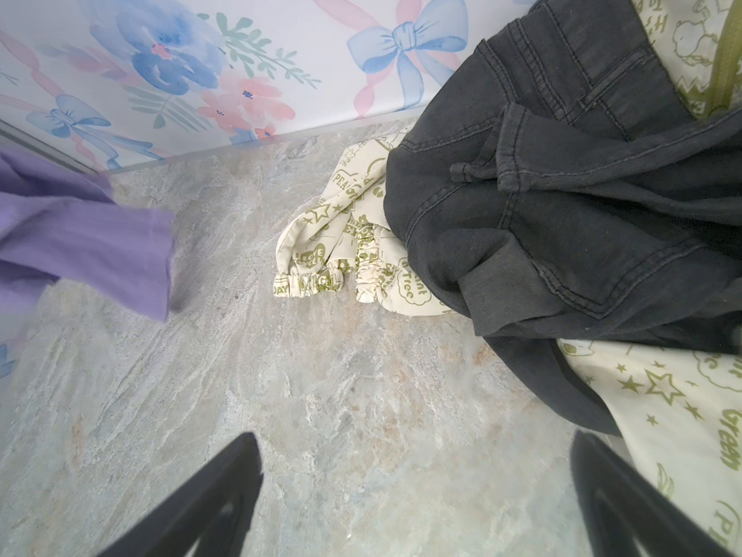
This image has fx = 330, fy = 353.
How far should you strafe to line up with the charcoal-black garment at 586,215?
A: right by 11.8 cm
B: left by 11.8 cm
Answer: A: right by 11.8 cm
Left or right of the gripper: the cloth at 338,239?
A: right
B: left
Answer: B: left
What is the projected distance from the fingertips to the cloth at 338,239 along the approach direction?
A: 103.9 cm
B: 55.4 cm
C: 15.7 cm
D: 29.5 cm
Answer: D: 29.5 cm
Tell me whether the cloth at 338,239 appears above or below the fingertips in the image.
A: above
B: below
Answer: A: above
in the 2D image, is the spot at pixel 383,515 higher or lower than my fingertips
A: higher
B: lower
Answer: B: lower
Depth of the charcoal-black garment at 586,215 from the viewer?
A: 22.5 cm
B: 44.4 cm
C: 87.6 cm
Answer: A: 22.5 cm
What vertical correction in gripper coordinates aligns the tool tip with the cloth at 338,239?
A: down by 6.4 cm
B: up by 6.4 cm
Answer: A: down by 6.4 cm
